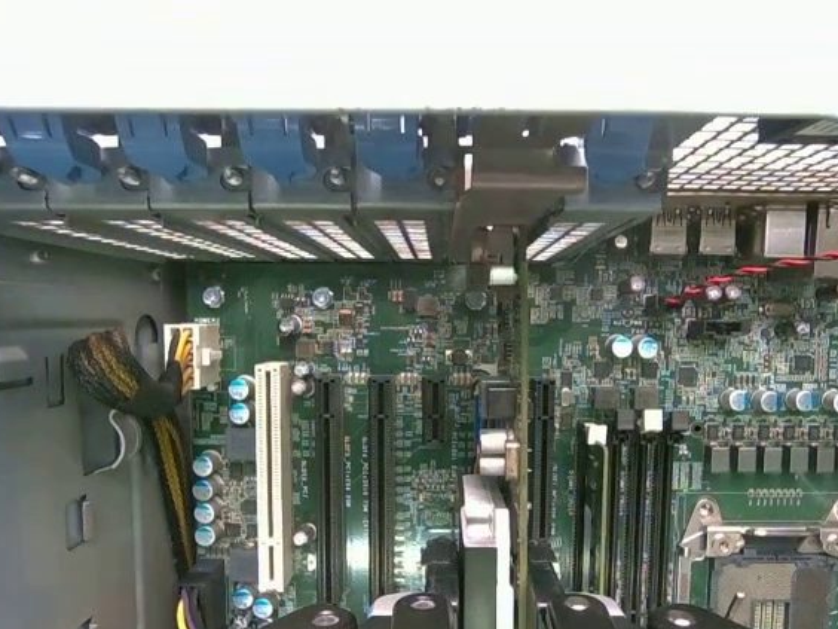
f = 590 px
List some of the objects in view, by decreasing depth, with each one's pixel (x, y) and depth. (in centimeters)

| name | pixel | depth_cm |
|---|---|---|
| black expansion slot | [541, 428] | 22.4 |
| cylindrical capacitor | [208, 534] | 22.3 |
| black memory slot | [329, 393] | 22.2 |
| cylindrical capacitor | [207, 512] | 22.2 |
| cylindrical capacitor | [764, 400] | 22.2 |
| black memory slot | [381, 388] | 22.2 |
| cylindrical capacitor | [801, 400] | 22.2 |
| cylindrical capacitor | [647, 347] | 22.2 |
| cylindrical capacitor | [734, 400] | 22.1 |
| cylindrical capacitor | [208, 463] | 22.1 |
| cylindrical capacitor | [618, 347] | 21.9 |
| cylindrical capacitor | [241, 388] | 21.9 |
| white expansion slot | [272, 379] | 21.3 |
| blue plastic latch | [388, 144] | 10.3 |
| blue plastic latch | [615, 147] | 10.3 |
| blue plastic latch | [170, 147] | 10.3 |
| blue plastic latch | [281, 146] | 10.2 |

